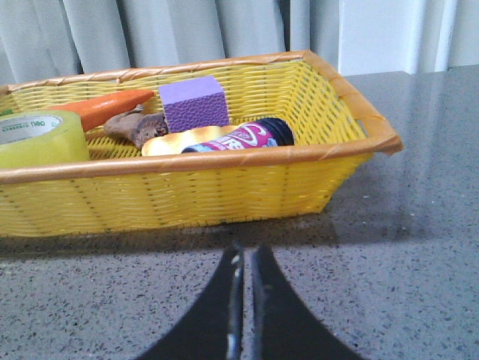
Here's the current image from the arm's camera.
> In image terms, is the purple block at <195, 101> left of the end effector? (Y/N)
Y.
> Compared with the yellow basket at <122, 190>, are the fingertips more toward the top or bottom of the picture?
Bottom.
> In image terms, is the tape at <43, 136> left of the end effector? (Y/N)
Y.
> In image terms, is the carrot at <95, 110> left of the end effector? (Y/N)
Y.
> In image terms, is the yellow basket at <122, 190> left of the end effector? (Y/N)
Y.
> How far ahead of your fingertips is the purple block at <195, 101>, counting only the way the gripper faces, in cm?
24.4 cm.
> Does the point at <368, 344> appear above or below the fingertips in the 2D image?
Below.
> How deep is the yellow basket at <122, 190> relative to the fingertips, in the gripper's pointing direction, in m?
0.100 m.
